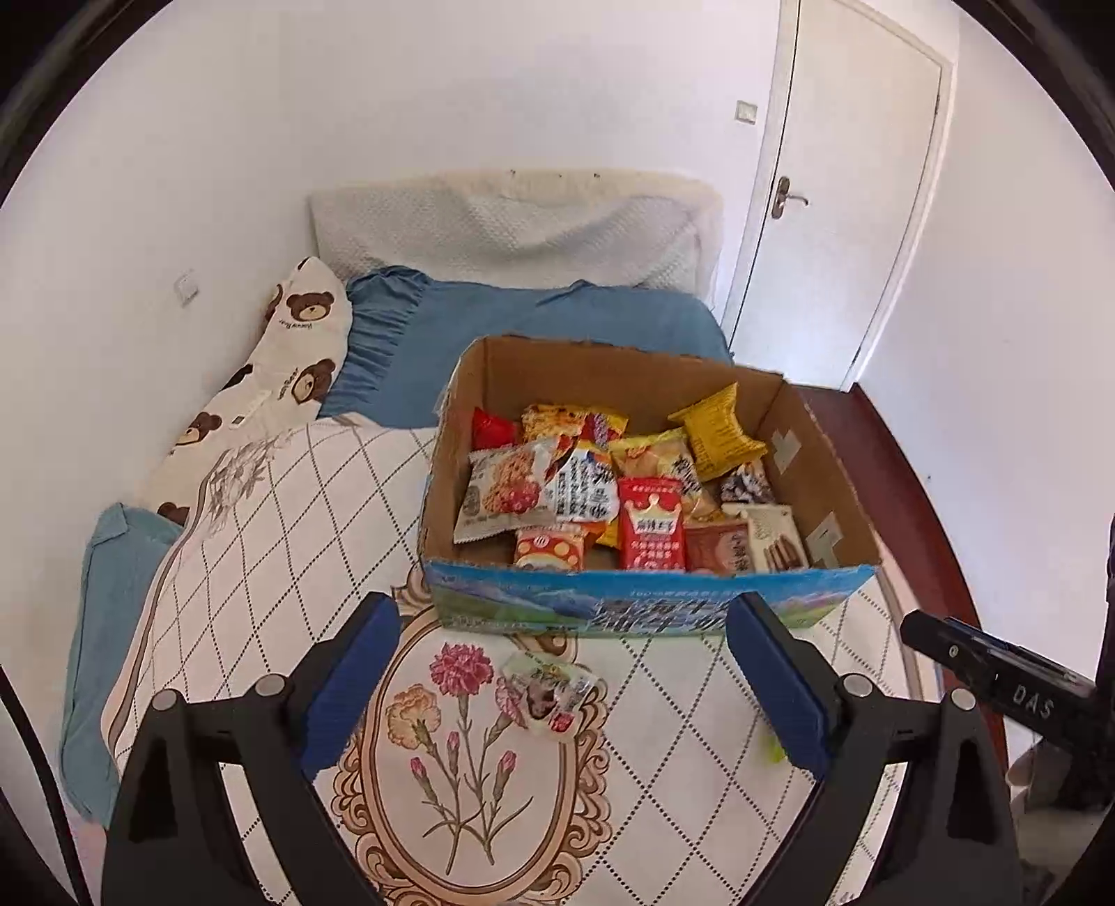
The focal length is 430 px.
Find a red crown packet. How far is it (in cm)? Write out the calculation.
Position in the image: (652, 534)
Endpoints: (618, 524), (683, 524)
Size in pixels = 683 - 618 = 65 px
True size ≈ 5.7 cm
Distance = focal length · true size / size in pixels = 430 · 5.7 / 65 = 37.7 cm
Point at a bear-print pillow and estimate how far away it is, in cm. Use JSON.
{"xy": [279, 363], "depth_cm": 101.4}
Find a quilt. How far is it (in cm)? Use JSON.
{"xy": [279, 530], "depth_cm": 36.0}
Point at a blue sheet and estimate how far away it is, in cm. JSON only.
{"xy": [558, 314], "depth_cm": 134.4}
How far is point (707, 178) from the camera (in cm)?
125.9
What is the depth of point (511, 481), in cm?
32.4
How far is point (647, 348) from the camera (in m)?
1.219
